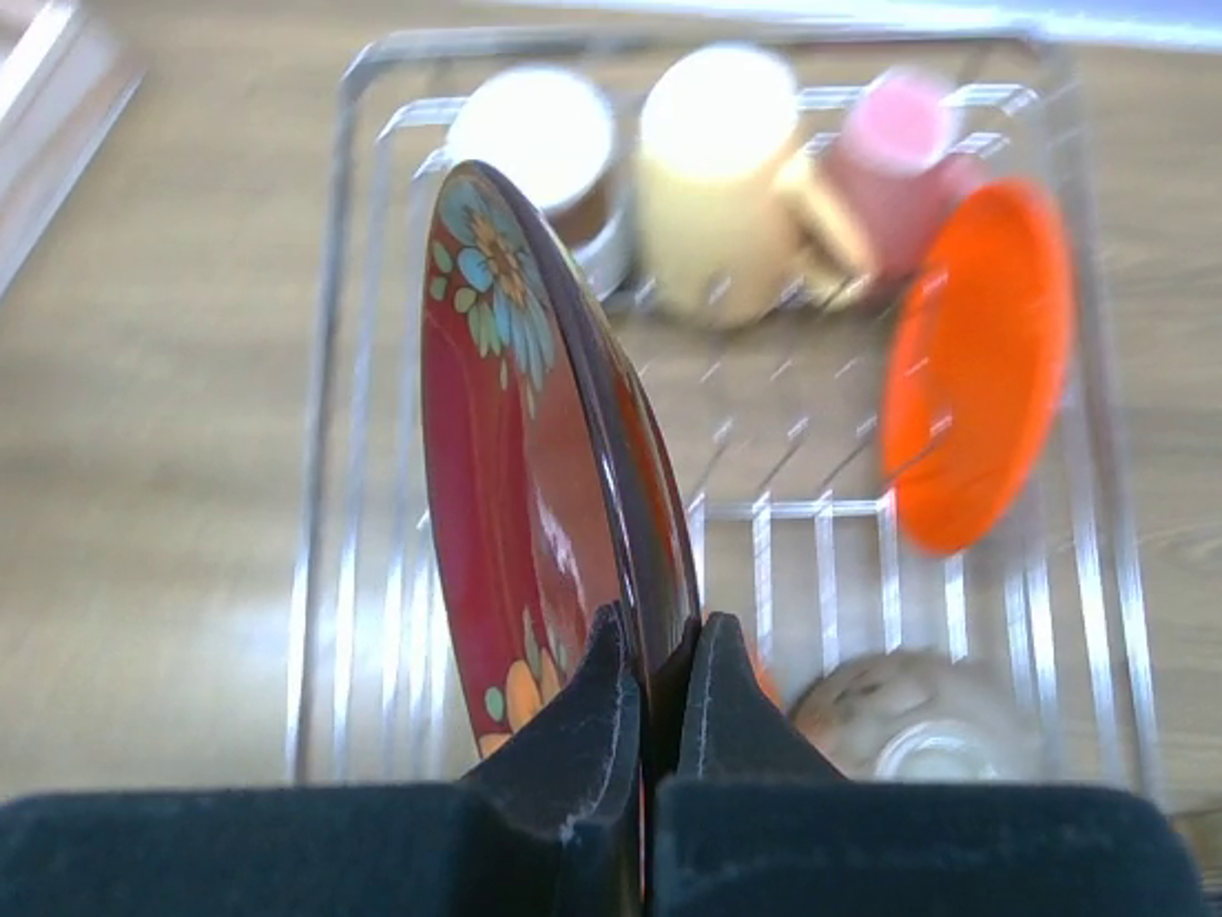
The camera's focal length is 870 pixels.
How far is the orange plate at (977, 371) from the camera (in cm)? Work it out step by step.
Actual span ≈ 14.7 cm
Edge pixels: (932, 550), (1024, 180)
Span in the image = √((1024 - 932)² + (550 - 180)²) = 381 px
Distance = focal length × actual span / span in the image = 870 × 14.7 / 381 = 33.6 cm
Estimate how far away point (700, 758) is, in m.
0.09
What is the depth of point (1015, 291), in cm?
32.0
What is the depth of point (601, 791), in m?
0.08
